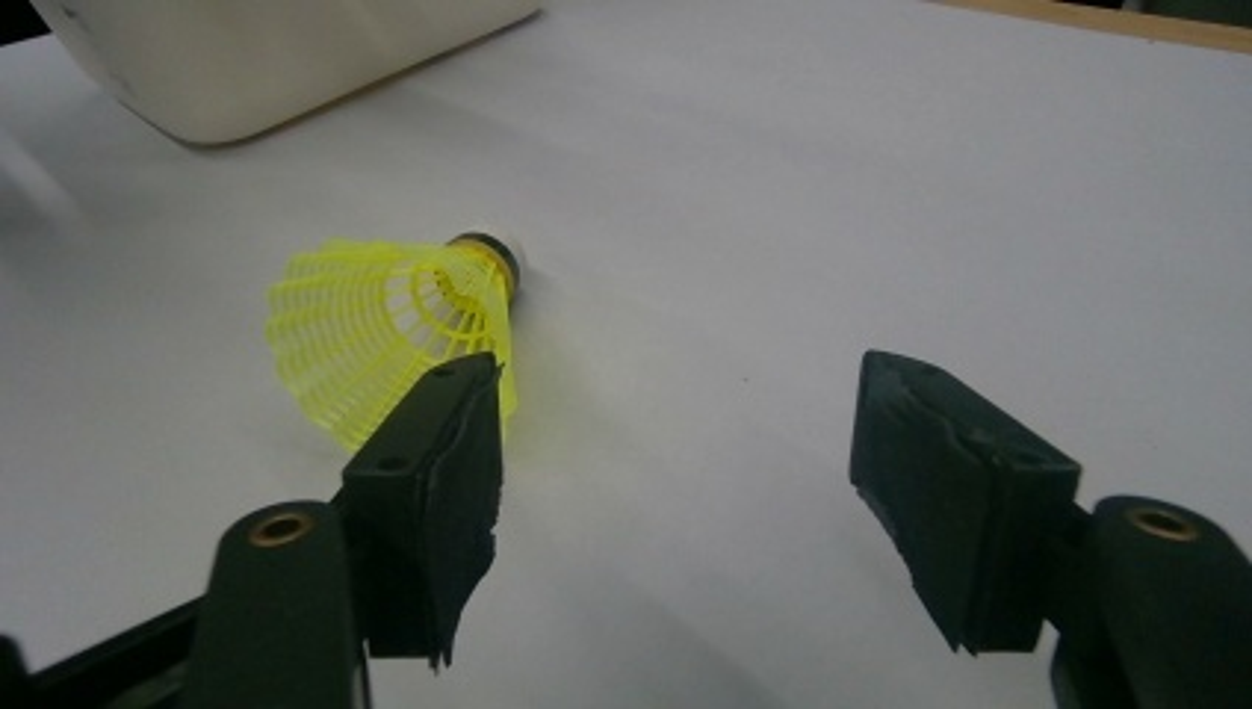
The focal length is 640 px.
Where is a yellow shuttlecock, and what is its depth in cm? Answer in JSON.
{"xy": [385, 305], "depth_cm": 18.3}
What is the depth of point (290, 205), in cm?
26.9
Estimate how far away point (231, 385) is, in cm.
19.7
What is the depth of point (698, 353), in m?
0.19
